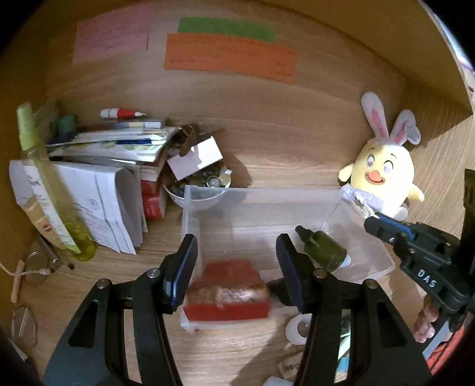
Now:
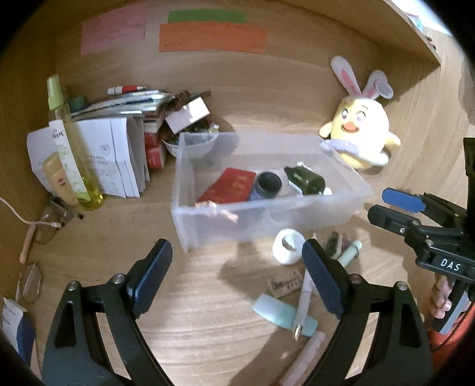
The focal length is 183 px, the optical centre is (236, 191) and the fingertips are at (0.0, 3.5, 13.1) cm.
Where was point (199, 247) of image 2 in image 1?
[207, 327]
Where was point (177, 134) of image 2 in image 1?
[182, 182]
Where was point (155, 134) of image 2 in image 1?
[153, 183]
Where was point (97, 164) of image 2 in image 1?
[86, 215]
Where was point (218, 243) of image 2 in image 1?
[227, 325]
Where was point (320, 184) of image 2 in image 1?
[342, 258]
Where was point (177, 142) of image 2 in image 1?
[181, 193]
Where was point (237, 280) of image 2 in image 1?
[247, 362]
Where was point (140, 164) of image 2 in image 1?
[136, 215]
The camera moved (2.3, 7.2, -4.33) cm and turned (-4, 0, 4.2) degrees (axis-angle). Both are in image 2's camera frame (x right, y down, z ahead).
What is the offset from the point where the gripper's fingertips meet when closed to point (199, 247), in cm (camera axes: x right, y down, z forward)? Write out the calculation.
Same point in image 1: (207, 327)
Lens distortion: too large to triangulate
Estimated depth ≈ 21.0 cm
Right of the camera ≈ -4.5 cm
Down from the camera ≈ 6.8 cm
From the fingertips = (right, down, depth) − fingertips = (-4.5, 6.8, 21.0) − (0.0, 3.5, 13.1) = (-4.5, 3.3, 7.9) cm
If I closed now, would that point be between the fingertips? no
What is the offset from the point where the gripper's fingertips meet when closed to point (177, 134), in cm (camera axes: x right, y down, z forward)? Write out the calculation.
Same point in image 1: (182, 182)
Lens distortion: too large to triangulate
Estimated depth ≈ 29.6 cm
Right of the camera ≈ -10.3 cm
Down from the camera ≈ -9.9 cm
From the fingertips = (right, down, depth) − fingertips = (-10.3, -9.9, 29.6) − (0.0, 3.5, 13.1) = (-10.3, -13.4, 16.5) cm
If I closed now, would that point be between the fingertips? no
